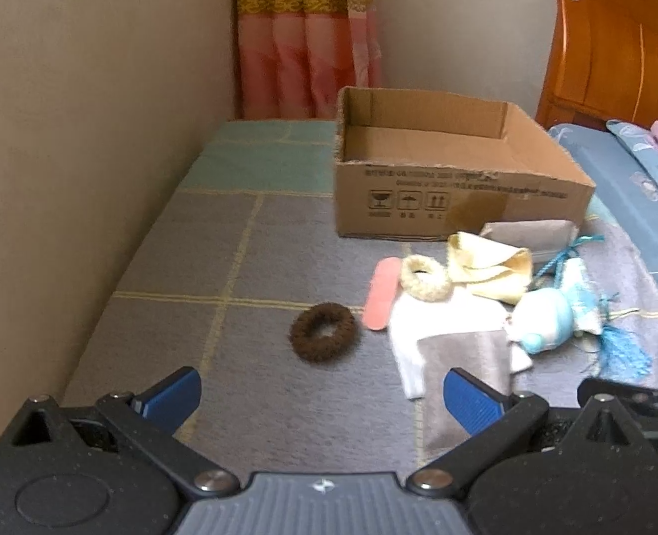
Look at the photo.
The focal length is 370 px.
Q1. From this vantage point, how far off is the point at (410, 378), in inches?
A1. 9.1 in

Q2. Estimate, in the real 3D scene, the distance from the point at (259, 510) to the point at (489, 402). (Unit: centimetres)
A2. 8.0 cm

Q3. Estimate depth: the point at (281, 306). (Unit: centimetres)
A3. 28.3 cm

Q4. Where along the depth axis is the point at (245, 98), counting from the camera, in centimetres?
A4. 74.7 cm

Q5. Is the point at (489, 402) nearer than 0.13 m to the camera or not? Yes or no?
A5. yes

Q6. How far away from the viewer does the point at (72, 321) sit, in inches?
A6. 9.7 in

